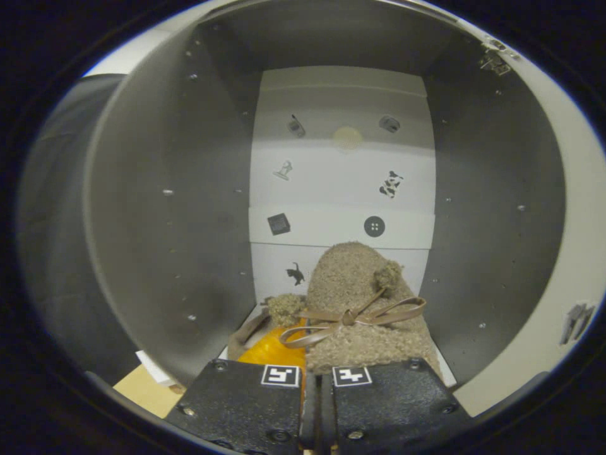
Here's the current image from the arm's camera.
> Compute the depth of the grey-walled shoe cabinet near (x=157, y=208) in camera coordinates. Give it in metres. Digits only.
0.178
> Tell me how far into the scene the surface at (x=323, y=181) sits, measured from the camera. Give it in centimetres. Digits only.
37.1
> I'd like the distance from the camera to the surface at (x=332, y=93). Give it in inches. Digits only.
13.4
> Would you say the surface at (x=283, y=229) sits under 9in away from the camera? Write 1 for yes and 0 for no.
0
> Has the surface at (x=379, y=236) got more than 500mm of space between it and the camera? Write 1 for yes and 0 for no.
0
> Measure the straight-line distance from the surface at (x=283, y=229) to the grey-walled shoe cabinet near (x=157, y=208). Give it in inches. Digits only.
9.7
